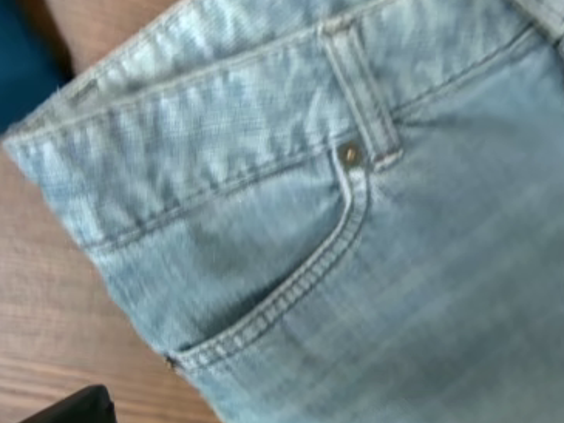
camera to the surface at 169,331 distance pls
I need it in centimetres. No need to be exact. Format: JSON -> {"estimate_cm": 20}
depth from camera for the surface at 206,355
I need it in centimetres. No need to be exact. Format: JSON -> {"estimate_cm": 20}
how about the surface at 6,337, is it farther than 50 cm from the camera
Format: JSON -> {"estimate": false}
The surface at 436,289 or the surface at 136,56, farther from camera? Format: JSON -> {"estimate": "surface at 436,289"}
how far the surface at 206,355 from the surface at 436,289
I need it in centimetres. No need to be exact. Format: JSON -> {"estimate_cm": 10}
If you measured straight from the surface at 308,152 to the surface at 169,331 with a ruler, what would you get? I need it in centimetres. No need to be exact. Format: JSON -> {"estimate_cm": 9}
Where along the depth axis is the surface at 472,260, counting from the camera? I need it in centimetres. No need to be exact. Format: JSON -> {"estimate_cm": 21}
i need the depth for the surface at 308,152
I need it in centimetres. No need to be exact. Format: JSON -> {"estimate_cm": 19}
